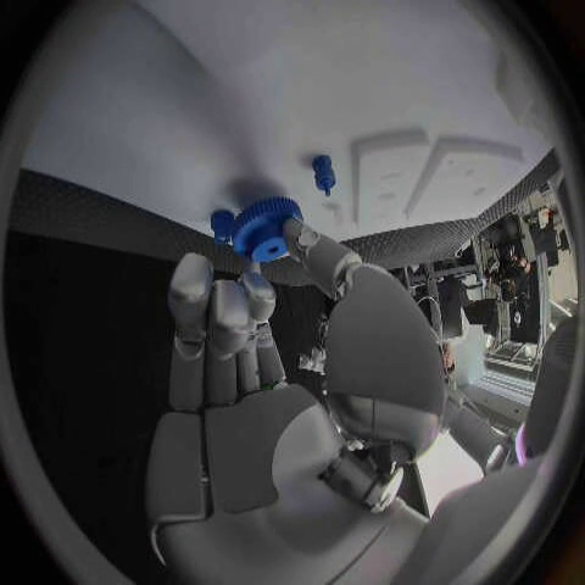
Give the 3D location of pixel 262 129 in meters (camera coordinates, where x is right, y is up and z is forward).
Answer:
(-0.014, 0.071, 0.072)

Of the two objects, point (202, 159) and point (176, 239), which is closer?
point (202, 159)

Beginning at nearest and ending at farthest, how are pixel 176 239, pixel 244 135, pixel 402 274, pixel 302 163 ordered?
pixel 244 135, pixel 302 163, pixel 176 239, pixel 402 274

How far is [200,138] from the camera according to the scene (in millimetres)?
67

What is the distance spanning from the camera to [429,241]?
0.279 metres

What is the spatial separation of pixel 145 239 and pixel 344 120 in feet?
0.714

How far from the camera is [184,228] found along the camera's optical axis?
0.154 meters

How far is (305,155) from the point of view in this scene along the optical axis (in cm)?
9.3

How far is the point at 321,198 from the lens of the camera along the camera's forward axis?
0.460 ft

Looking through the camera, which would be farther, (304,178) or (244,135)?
(304,178)

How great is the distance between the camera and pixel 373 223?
192 millimetres

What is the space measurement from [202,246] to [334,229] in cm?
18.1

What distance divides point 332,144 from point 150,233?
0.191 meters

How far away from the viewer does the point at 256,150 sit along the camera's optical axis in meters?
0.085

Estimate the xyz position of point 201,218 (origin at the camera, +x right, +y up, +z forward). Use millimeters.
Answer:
(-84, 58, 142)

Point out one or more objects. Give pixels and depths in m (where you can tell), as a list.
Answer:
- small blue peg (223,222): 0.135 m
- gear (266,227)
- board (366,85)

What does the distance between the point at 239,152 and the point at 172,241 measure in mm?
149

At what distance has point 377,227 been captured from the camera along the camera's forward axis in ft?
0.679
